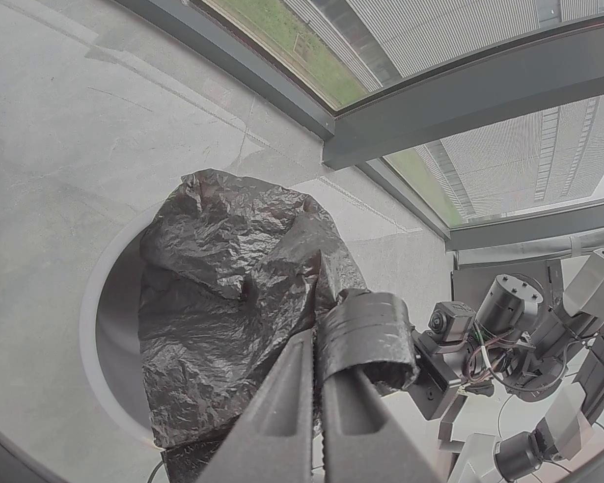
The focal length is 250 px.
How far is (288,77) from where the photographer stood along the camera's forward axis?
53.3 centimetres

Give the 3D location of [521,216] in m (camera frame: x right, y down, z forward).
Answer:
(1.519, -0.126, 1.410)

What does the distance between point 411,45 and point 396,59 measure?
0.161 ft

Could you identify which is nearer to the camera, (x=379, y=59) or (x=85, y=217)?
(x=85, y=217)

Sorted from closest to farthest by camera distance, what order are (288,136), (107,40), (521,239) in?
(107,40) → (288,136) → (521,239)

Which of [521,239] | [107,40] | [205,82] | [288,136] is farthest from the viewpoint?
[521,239]

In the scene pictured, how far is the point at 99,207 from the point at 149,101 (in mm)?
193

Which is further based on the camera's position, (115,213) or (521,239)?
(521,239)

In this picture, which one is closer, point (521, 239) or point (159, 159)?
point (159, 159)

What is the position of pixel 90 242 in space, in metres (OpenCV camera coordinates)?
(-0.287, 0.010, 0.290)

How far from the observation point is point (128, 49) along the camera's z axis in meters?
0.305

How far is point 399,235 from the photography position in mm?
1044

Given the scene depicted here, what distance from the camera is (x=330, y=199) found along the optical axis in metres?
0.696

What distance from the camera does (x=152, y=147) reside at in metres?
0.355

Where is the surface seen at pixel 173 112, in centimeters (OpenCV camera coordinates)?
(-22.7, -21.7, 37.7)

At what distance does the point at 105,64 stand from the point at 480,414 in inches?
104.98

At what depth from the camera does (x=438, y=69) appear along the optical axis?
0.471 metres

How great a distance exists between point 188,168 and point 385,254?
0.751 meters

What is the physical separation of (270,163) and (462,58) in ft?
1.703

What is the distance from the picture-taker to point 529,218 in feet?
4.459

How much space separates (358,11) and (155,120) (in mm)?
444

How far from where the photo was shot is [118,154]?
316 mm

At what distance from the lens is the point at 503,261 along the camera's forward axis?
162.9 cm
